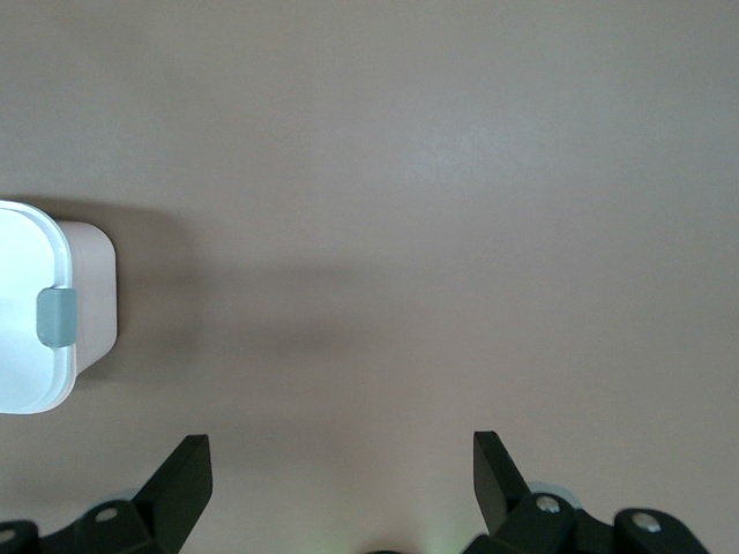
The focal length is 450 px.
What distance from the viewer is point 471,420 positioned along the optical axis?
65.7 centimetres

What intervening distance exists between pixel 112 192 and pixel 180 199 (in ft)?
0.315

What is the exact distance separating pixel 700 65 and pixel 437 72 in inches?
13.18

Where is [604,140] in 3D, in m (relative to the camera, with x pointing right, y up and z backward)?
(0.306, 0.183, -0.584)

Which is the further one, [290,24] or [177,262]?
[177,262]

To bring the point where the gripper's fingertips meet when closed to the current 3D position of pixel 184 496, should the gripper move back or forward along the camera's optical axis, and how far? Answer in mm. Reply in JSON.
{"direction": "back", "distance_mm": 30}

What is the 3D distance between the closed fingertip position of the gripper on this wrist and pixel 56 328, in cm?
45.6

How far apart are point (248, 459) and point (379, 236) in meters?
0.395

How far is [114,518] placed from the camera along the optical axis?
10.3cm

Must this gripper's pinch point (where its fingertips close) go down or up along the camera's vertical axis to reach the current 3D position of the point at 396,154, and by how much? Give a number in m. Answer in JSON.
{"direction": "up", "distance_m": 0.226}

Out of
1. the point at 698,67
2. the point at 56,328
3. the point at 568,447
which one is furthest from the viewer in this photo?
the point at 568,447

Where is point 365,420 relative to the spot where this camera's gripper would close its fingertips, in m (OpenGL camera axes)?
(0.001, -0.151, -0.498)

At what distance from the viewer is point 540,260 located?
614 mm

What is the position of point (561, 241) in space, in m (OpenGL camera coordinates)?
(0.259, 0.051, -0.609)

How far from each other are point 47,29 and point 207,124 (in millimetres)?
235

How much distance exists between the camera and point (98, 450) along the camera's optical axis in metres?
0.682

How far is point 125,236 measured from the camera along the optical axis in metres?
0.623

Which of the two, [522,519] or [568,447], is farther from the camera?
[568,447]

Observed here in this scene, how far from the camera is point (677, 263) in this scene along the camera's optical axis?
0.609 metres

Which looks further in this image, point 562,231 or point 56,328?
point 562,231

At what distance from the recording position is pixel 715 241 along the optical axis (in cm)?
60.2

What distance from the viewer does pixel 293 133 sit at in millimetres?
594

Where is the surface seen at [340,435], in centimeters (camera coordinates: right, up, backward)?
(-4.8, -23.5, -66.7)

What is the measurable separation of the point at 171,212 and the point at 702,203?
72.2cm

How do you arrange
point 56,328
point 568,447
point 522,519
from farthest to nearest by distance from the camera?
point 568,447 > point 56,328 > point 522,519

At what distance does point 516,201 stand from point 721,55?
0.307 metres

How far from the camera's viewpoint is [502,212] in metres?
0.604
